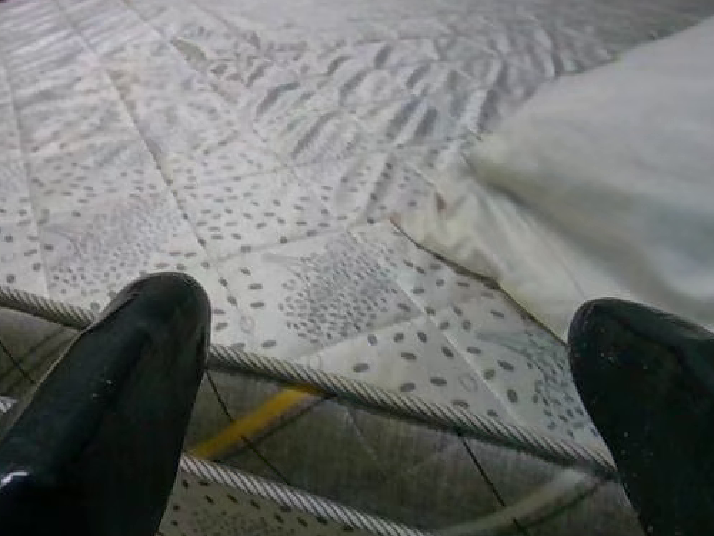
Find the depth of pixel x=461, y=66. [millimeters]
~705 mm
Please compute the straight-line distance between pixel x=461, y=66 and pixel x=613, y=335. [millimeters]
~674 mm
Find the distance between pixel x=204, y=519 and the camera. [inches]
~14.3 in
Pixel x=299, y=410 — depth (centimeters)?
~30.2 cm
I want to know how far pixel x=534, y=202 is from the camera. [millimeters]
~366 mm
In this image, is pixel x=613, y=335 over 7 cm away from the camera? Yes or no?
yes
